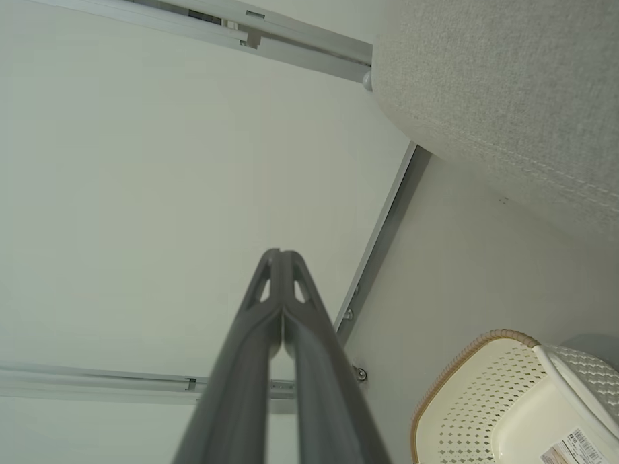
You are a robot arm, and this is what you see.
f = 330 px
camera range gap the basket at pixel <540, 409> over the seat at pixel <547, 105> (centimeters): 31.1
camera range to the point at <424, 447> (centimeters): 52.4
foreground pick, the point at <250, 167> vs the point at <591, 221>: point at <591, 221>
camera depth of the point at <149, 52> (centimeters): 60.3
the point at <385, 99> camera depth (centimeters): 41.8
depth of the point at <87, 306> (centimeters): 83.4
